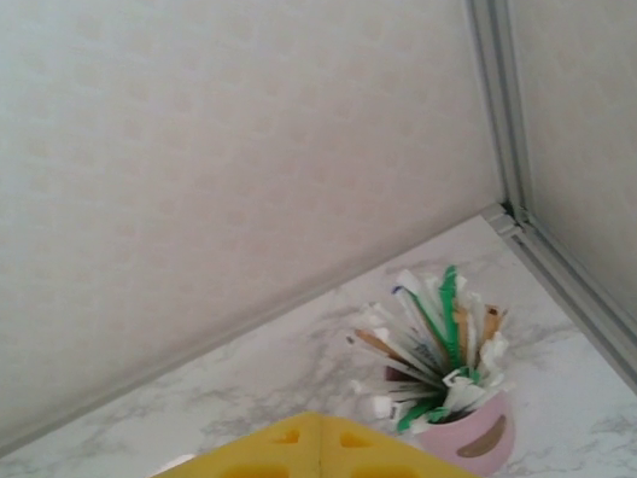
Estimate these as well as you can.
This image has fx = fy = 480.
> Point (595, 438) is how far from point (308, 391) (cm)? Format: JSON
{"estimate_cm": 34.7}
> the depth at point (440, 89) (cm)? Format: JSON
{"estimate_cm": 60.8}
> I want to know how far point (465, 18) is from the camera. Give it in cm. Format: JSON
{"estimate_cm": 55.5}
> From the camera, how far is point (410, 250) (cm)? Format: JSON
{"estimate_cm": 74.7}
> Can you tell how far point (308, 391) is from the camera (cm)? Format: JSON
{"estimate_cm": 65.2}
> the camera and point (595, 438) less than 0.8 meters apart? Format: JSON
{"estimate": true}
